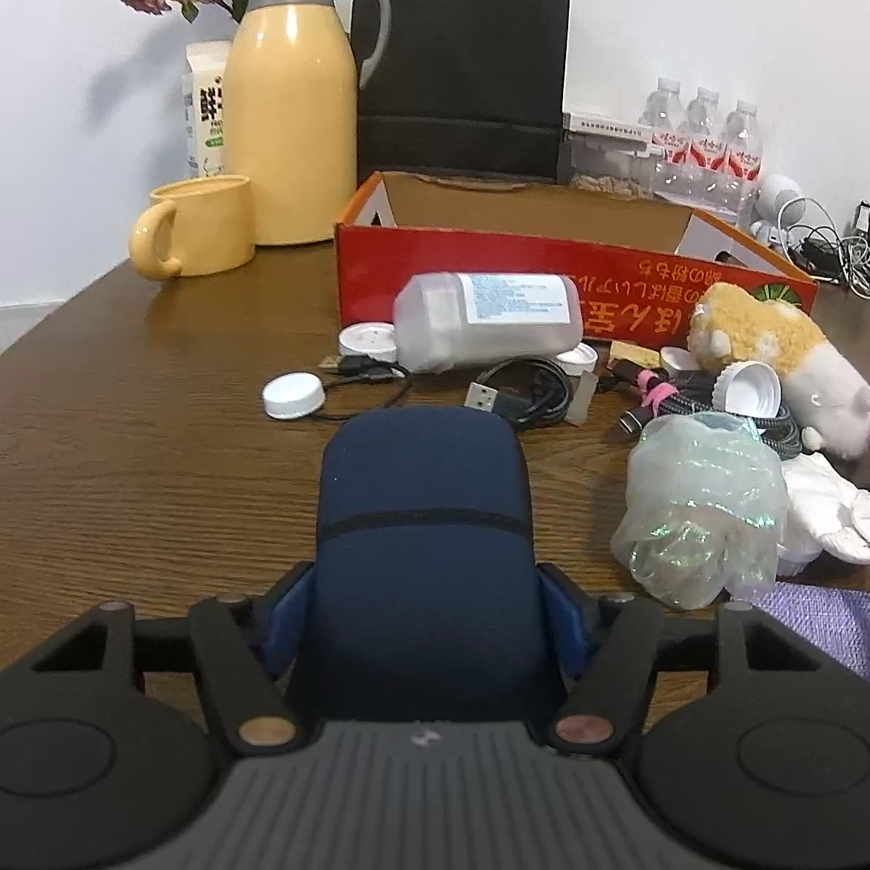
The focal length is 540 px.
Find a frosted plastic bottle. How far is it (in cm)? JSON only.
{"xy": [453, 320], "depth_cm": 24.1}
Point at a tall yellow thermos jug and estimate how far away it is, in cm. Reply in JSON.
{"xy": [287, 87], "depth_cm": 41.2}
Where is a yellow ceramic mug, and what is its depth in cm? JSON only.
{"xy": [195, 228], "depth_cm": 40.5}
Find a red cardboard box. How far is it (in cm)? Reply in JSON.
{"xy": [638, 261], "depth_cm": 29.5}
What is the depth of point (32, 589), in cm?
16.0
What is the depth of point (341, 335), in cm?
30.8
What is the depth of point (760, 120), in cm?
59.1
